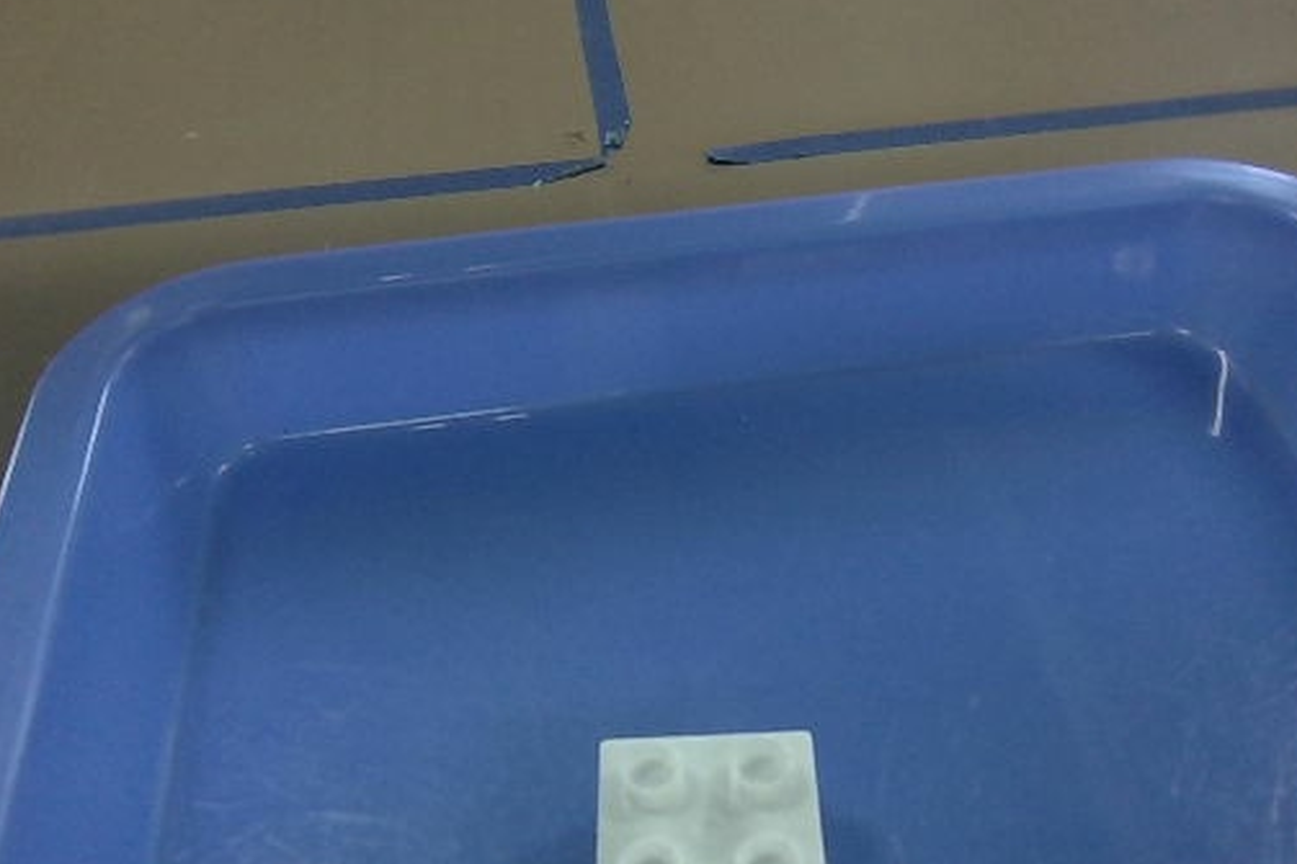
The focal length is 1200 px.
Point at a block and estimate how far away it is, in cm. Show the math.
Pixel: (707, 824)
Endpoints: (599, 846), (821, 835)
Apparent size = √((821 − 599)² + (846 − 835)²) = 222 px
Real size ≈ 3.2 cm
Distance from the camera = focal length × real size ÷ apparent size = 1200 × 3.2 ÷ 222 = 17.3 cm
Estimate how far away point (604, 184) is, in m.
0.32
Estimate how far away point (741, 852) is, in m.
0.17
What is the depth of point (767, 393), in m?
0.26
